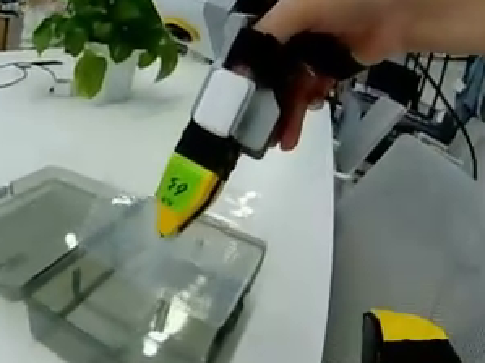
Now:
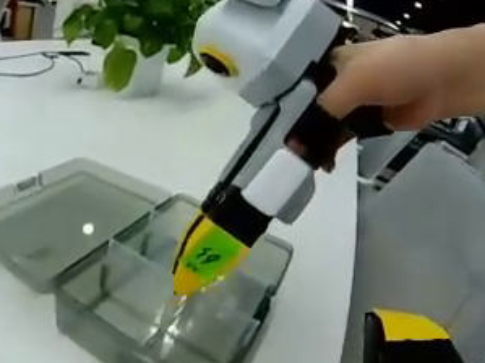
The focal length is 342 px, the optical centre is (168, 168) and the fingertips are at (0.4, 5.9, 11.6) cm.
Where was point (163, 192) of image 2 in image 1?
[132, 196]
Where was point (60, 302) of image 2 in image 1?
[33, 309]
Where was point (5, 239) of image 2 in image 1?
out of view
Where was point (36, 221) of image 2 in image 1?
[8, 230]
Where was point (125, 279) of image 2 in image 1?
[96, 284]
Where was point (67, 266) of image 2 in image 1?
[36, 273]
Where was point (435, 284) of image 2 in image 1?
[418, 274]
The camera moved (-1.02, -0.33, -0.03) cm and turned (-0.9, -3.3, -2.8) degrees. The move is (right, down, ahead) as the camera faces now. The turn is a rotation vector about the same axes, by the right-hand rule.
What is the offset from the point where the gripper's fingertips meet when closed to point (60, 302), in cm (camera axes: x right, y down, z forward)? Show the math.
In image 1: (33, 309)
Lens distortion: too large to triangulate
Depth ≈ 17.9 cm
Right of the camera ≈ -6.2 cm
Down from the camera ≈ 7.7 cm
Offset = (right, down, depth) - fingertips = (-6.2, 7.7, 17.9) - (0.4, 5.9, 11.6) = (-6.6, 1.8, 6.3) cm
Is that point where the fingertips would close? no
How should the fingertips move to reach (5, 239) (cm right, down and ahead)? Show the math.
In image 1: out of view, so can't triangulate
Depth ≈ 22.6 cm
Right of the camera ≈ -11.9 cm
Down from the camera ≈ 5.2 cm
Offset = (right, down, depth) - fingertips = (-11.9, 5.2, 22.6) - (0.4, 5.9, 11.6) = (-12.3, -0.7, 11.0) cm
Is that point where the fingertips would close? no
